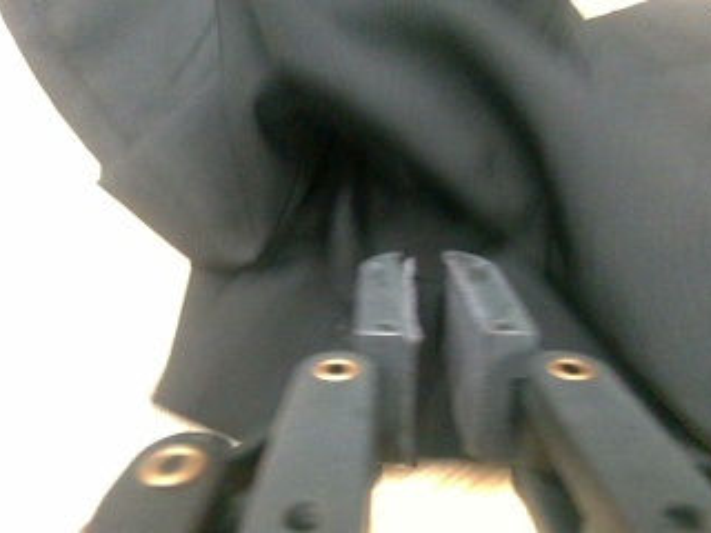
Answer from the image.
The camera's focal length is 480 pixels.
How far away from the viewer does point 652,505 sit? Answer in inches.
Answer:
1.9 inches
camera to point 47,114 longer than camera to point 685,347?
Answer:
Yes
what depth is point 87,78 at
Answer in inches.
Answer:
7.2 inches
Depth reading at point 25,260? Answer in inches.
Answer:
6.5 inches
